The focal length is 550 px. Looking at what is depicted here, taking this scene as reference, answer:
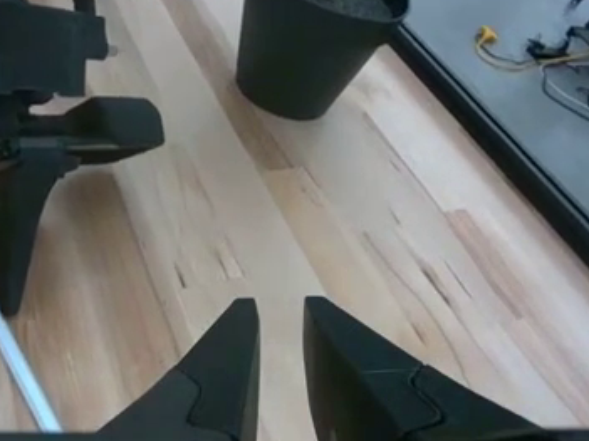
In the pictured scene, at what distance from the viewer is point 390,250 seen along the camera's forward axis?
1.210 feet

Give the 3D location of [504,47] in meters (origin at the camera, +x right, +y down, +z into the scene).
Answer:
(1.069, -0.893, 2.961)

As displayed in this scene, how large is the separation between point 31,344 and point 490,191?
1.185 feet

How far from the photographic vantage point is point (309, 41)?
364mm

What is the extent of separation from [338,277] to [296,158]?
4.06 inches

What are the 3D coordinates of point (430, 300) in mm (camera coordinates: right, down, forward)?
(83, 50, 351)

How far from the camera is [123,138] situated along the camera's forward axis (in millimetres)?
268

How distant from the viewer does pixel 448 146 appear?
1.581ft

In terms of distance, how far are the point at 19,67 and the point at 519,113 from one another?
2.611 m

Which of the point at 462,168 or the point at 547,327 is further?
the point at 462,168

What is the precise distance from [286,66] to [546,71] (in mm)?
2902

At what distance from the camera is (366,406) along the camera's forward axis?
7.2 cm

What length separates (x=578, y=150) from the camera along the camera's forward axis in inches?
98.07

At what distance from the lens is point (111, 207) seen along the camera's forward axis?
1.005 feet

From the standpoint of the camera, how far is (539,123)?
2.540 m

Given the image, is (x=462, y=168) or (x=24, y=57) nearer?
(x=24, y=57)

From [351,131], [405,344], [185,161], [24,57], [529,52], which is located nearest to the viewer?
[24,57]

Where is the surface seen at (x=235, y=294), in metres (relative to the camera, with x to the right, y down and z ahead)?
(-0.033, 0.041, 0.299)

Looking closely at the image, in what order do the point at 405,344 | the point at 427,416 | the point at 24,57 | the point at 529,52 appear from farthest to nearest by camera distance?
the point at 529,52 > the point at 405,344 > the point at 24,57 > the point at 427,416

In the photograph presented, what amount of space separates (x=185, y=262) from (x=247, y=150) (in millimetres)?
115

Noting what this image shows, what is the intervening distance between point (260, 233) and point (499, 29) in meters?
3.183

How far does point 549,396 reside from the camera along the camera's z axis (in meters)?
0.335

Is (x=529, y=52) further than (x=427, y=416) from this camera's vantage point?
Yes
